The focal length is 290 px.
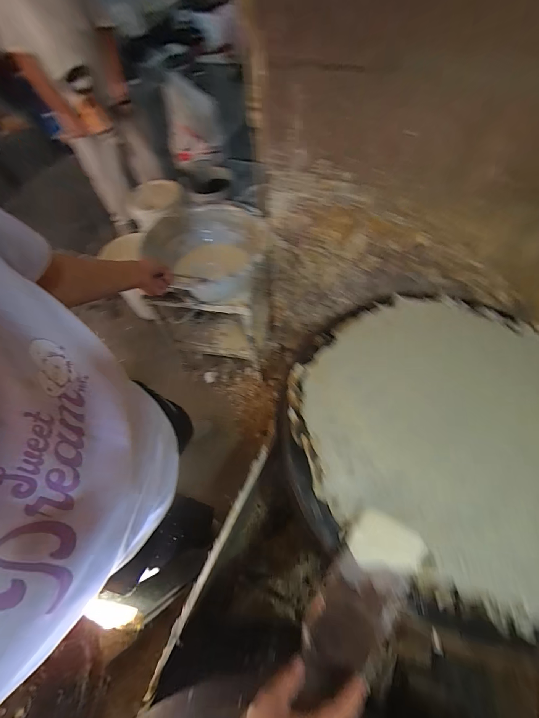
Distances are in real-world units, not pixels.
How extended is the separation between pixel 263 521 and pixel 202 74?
5.845ft

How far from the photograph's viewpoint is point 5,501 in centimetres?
17.7

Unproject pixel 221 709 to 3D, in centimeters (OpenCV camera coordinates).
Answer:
(-6.1, 44.6, 36.9)

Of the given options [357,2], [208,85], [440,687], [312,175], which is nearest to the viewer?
[357,2]

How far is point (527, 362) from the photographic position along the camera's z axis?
57.3cm

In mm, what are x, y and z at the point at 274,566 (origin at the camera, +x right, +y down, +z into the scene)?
(15, 622, 870)

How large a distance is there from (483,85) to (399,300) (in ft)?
1.137

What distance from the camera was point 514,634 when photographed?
0.389 meters

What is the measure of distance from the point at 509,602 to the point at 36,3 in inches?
59.03

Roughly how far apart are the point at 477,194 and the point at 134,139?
3.652 ft

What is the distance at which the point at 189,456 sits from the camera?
1.168 meters

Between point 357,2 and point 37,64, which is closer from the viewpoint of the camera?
point 357,2

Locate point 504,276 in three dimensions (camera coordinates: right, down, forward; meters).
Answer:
(0.583, -0.206, 0.723)

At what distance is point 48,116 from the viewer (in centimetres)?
107.5

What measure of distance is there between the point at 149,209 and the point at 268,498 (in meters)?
1.253

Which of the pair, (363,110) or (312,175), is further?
(312,175)

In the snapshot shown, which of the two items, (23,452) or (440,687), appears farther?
(440,687)

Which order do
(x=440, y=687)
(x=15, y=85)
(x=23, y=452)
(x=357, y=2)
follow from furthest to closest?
(x=15, y=85) → (x=440, y=687) → (x=357, y=2) → (x=23, y=452)

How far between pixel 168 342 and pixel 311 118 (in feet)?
2.877

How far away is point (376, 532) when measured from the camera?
0.422 metres

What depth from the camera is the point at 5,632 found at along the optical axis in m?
0.150

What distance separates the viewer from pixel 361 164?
23.35 inches

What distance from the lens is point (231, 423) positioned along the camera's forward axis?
4.102 ft
